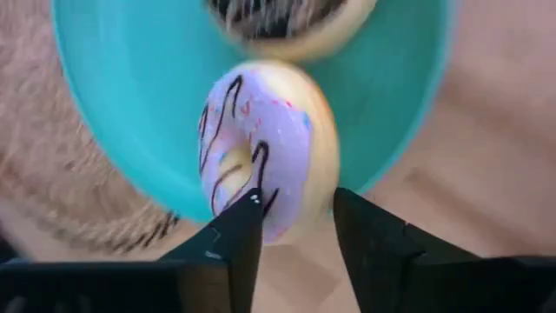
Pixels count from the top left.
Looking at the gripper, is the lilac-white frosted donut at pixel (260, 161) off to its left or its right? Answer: Left
